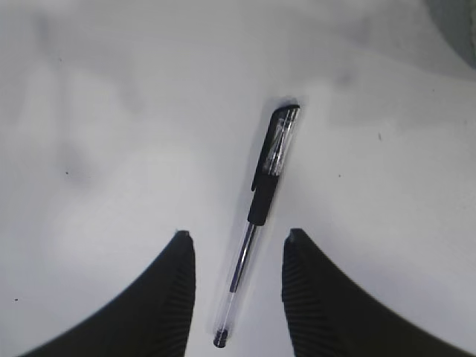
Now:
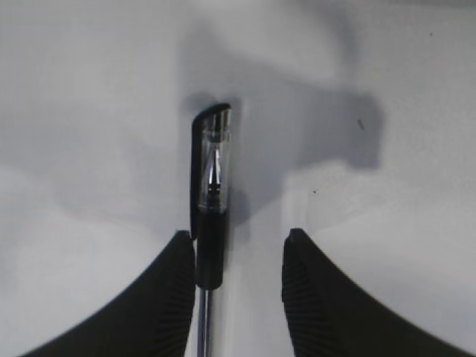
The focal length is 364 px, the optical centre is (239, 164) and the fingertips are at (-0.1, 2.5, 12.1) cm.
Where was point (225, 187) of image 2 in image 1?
[283, 158]
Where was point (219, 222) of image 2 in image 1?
[273, 180]
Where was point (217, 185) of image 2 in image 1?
[279, 155]
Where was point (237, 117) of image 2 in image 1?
[302, 115]
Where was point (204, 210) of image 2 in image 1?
[266, 169]
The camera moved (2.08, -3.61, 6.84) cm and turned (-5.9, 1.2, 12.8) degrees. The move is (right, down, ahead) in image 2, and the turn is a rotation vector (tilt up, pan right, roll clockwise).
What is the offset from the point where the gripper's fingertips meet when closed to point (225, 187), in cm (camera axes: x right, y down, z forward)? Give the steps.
In image 1: (283, 158)
Lens distortion: small
Corrected for the turn = (283, 158) rotated by (5.9, -1.2, -12.8) degrees = (269, 112)
Shift in y = 112 - 187 = -75 px
Pixels from centre = 112 - 164 = -52 px
Depth = (focal length * move down - pixels from centre * move ahead) / shift = (364 * (-3.61) - (-52) * 6.84) / (-75) = (-1314.04 - (-355.68)) / (-75) = -958.36 / (-75) = 12.8 cm
Right of the camera = (x - centre x) * depth / focal length = (225 - 239) * 12.8 / 364 = -0.5 cm
Down from the camera = (y - centre y) * depth / focal length = (187 - 164) * 12.8 / 364 = 0.8 cm
From the fingertips = (right, down, depth) - fingertips = (-0.5, 0.8, 12.8) - (-0.1, 2.5, 12.1) = (-0.4, -1.7, 0.7) cm
Between the fingers? maybe
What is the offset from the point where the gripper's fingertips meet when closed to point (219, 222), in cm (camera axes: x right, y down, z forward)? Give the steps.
In image 1: (273, 180)
Lens distortion: small
Corrected for the turn = (273, 180) rotated by (5.9, -1.2, -12.8) degrees = (264, 136)
Shift in y = 136 - 222 = -86 px
Pixels from centre = 136 - 164 = -28 px
Depth = (focal length * move down - pixels from centre * move ahead) / shift = (364 * (-3.61) - (-28) * 6.84) / (-86) = (-1314.04 - (-191.52)) / (-86) = -1122.52 / (-86) = 13.1 cm
Right of the camera = (x - centre x) * depth / focal length = (219 - 239) * 13.1 / 364 = -0.7 cm
Down from the camera = (y - centre y) * depth / focal length = (222 - 164) * 13.1 / 364 = 2.1 cm
From the fingertips = (right, down, depth) - fingertips = (-0.7, 2.1, 13.1) - (-0.1, 2.5, 12.1) = (-0.6, -0.4, 1.0) cm
Between the fingers? maybe
